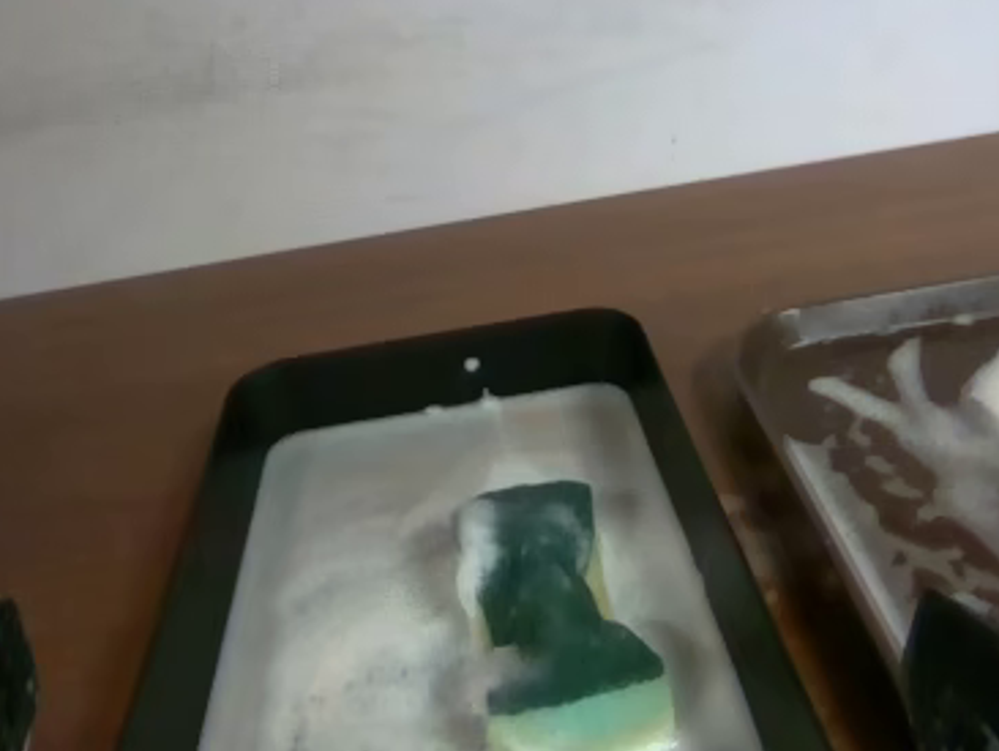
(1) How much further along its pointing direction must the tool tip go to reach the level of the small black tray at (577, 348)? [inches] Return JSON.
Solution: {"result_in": 11.6}
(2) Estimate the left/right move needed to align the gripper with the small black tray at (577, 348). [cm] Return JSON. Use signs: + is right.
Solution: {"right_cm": 4.8}
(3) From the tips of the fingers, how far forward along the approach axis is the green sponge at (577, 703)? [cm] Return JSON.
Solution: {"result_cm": 10.4}
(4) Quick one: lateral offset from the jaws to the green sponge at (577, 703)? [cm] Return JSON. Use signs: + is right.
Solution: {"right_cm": 2.9}
